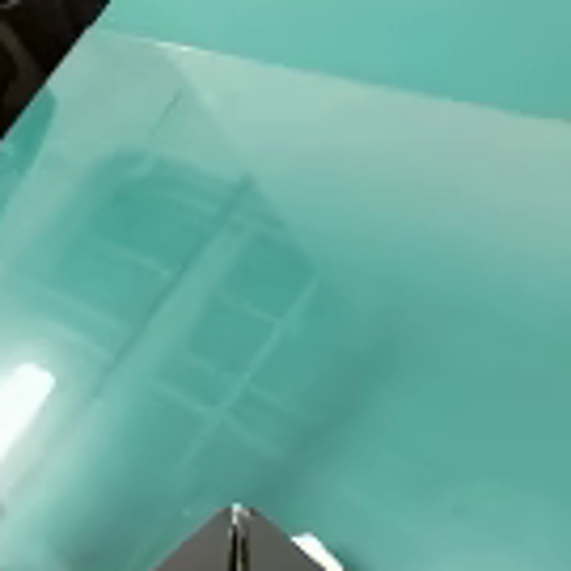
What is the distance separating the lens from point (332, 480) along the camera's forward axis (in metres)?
0.623

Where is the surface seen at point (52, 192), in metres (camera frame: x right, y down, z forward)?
(-0.219, -0.088, 0.913)

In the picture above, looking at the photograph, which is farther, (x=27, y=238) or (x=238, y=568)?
(x=27, y=238)

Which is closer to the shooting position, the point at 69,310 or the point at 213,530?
the point at 213,530

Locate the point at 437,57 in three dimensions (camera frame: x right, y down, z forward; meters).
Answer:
(0.117, -0.177, 0.802)

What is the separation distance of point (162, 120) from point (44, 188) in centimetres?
13.1

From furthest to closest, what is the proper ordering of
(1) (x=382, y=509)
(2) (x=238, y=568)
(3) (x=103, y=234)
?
(3) (x=103, y=234) → (1) (x=382, y=509) → (2) (x=238, y=568)

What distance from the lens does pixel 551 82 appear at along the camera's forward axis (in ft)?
2.426

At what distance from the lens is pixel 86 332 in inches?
31.15

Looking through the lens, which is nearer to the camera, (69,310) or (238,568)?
(238,568)

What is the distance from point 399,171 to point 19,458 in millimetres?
368

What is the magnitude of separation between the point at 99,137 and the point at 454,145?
14.00 inches

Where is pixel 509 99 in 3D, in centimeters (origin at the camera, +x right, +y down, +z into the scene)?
(16.1, -13.4, 74.7)

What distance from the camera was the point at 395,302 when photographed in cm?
68.4

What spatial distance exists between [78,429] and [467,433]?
0.302m

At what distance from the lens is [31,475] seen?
0.727 metres

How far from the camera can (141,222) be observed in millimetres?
839

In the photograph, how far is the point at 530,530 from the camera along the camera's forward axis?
1.821 ft

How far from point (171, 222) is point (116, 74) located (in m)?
0.228

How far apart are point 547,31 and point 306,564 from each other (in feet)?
2.274

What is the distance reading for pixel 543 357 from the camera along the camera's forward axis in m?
0.615

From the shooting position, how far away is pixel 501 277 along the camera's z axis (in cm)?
66.2

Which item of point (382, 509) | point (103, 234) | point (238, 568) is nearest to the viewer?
point (238, 568)
